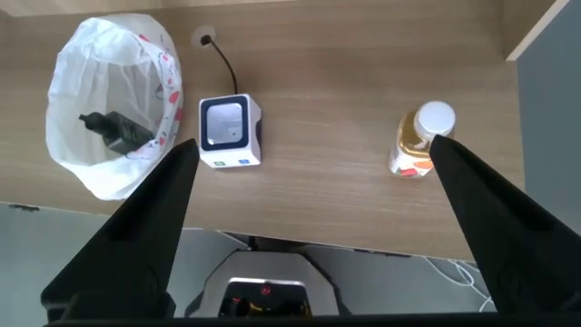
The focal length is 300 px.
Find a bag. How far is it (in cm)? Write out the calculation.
Location: (118, 76)
Edges: (48, 106), (181, 106)
Apparent size = 181 - 48 = 133 px
True size: about 25.8 cm
Distance = focal length * true size / apparent size = 300 * 25.8 / 133 = 58.2 cm
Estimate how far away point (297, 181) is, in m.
0.51
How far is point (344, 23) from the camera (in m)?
0.58
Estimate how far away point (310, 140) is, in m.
0.53
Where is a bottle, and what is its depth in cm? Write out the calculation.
Location: (125, 135)
Edges: (105, 145), (122, 115)
Apparent size = sqrt((122 - 105)^2 + (145 - 115)^2) = 34 px
True size: about 5.8 cm
Distance = focal length * true size / apparent size = 300 * 5.8 / 34 = 51.2 cm
